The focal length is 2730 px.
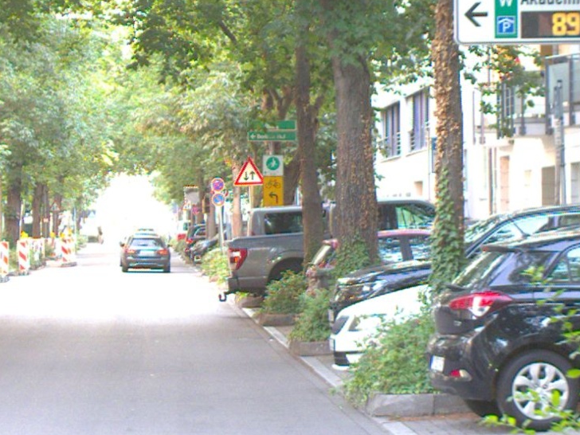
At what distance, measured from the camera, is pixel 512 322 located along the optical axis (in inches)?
808

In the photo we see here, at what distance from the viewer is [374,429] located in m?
21.4

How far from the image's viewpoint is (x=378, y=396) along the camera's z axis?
24.4 m

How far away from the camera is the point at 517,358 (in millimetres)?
20349

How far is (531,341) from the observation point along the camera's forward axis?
20.4m

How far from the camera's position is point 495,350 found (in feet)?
67.3

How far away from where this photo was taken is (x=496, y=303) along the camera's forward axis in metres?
20.6
